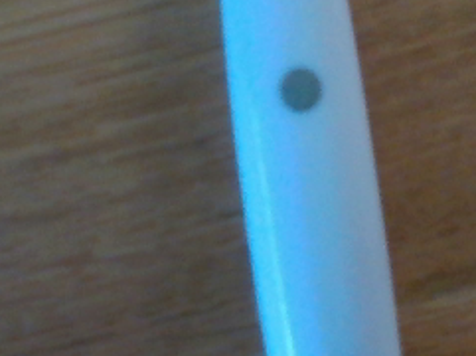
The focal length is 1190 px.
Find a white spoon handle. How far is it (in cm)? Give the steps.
Pixel: (317, 289)
Endpoints: (252, 264), (385, 245)
Size in pixels = √((385 - 252)² + (264 - 245)²) = 134 px
Real size ≈ 1.5 cm
Distance from the camera = focal length × real size / size in pixels = 1190 × 1.5 / 134 = 13.3 cm
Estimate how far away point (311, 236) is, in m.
0.138
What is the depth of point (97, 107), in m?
0.155
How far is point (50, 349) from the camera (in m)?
0.150
